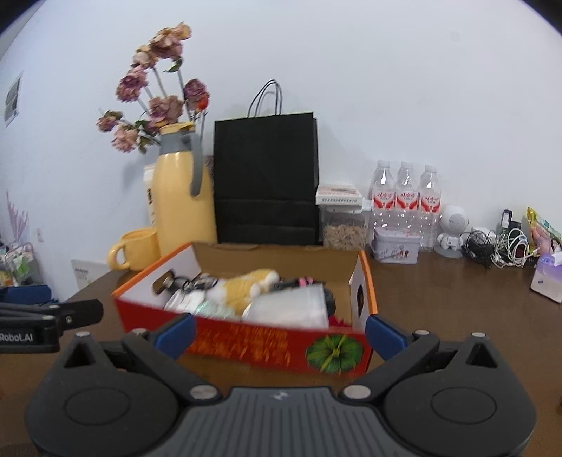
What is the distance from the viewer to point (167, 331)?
0.322 feet

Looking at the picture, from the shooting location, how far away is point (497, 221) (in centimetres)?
56.8

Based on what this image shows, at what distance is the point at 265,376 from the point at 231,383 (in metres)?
0.04

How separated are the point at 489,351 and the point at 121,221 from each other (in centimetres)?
106.7

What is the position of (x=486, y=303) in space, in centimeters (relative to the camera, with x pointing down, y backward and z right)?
(9.1, -36.4, 37.5)

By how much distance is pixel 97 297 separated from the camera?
421 millimetres

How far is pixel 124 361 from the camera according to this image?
0.07 metres

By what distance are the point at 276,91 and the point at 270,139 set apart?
18.0cm

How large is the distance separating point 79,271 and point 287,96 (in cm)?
124.5

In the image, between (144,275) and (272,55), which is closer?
(144,275)

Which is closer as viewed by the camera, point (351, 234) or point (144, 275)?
point (144, 275)

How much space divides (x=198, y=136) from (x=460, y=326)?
556 millimetres

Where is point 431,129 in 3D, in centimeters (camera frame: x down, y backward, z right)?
(-32.2, -54.2, 39.1)

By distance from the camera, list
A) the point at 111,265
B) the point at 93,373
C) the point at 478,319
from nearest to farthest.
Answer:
the point at 93,373
the point at 478,319
the point at 111,265

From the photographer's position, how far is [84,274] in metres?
1.04

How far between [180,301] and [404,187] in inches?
22.16

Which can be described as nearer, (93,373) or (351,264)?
(93,373)

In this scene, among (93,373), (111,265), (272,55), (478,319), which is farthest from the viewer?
(272,55)

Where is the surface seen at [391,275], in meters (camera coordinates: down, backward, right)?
(0.043, -0.498, 0.222)

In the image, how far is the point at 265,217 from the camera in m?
0.61

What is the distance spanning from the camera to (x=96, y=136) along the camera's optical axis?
77.0 cm

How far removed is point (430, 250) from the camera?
0.62 m

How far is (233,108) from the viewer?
2.102ft
